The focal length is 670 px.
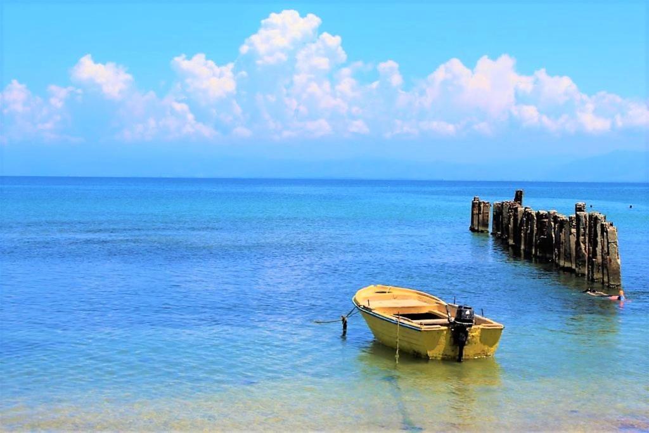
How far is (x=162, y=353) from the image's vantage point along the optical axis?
58.9ft

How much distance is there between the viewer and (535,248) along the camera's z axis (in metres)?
37.0

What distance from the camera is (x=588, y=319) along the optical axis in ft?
75.2

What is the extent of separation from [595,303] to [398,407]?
14146 millimetres

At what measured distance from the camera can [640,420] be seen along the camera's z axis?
44.3 feet

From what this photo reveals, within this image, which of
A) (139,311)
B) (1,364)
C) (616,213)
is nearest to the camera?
(1,364)

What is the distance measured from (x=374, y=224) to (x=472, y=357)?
44258mm

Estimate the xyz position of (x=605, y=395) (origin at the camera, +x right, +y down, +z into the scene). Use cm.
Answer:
(630, 402, 1509)

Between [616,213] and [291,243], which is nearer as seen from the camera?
[291,243]

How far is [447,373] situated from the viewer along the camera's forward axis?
16359mm

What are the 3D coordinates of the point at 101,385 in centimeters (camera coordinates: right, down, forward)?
(-510, 386, 1541)

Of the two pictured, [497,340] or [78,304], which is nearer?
[497,340]

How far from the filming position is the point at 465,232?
53.5m

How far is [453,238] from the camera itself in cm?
4934

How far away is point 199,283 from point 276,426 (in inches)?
640

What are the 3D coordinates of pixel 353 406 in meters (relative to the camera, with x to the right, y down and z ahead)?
(0.61, 4.03, 14.30)

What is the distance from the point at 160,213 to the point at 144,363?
58.3 metres

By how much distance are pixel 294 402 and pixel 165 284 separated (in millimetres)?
15115

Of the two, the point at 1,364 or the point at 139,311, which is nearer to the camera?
the point at 1,364

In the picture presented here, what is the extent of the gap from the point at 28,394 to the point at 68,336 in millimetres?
4776

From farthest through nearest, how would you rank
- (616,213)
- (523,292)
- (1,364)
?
(616,213) → (523,292) → (1,364)

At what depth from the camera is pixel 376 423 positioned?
523 inches

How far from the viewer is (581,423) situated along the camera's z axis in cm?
1335
